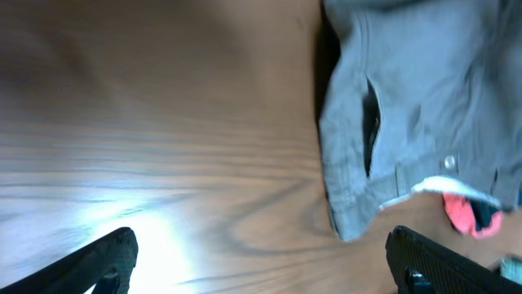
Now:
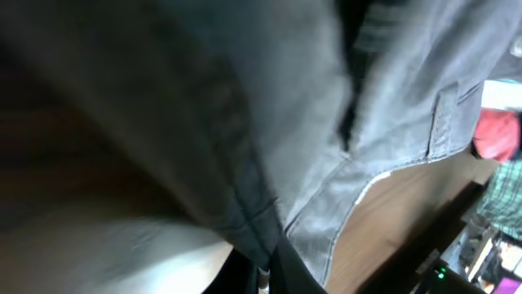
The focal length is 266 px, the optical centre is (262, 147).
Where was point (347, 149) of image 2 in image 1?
[371, 194]
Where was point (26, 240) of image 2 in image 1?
[302, 188]
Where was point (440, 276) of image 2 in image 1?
out of view
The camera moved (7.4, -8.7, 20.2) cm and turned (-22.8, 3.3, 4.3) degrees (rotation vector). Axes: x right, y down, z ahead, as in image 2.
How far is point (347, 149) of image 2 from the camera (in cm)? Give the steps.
Match in image 1: (371, 194)
Lens distortion: small
With the camera's turn undone = (371, 194) rotated by (22.8, -3.3, -4.3) degrees = (354, 79)
Shift in y = 79 − 149 = -70 px
Pixels from centre = 79 − 147 = -68 px
Depth = (focal length × move down − pixels from centre × move ahead) ÷ shift = (266 × (-8.7) − (-68) × 20.2) ÷ (-70) = (-2314.2 − (-1373.6)) ÷ (-70) = -940.6 ÷ (-70) = 13.4 cm
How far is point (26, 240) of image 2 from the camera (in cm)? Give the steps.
Match in image 1: (302, 188)
Lens distortion: small
With the camera's turn undone = (302, 188) rotated by (22.8, -3.3, -4.3) degrees = (286, 78)
Shift in x = 286 − 26 = 260 px
Pixels from centre = 286 − 262 = 24 px
Depth = (focal length × move right − pixels from centre × move ahead) ÷ shift = (266 × 7.4 − 24 × 20.2) ÷ 260 = (1968.4 − 484.8) ÷ 260 = 1483.6 ÷ 260 = 5.7 cm
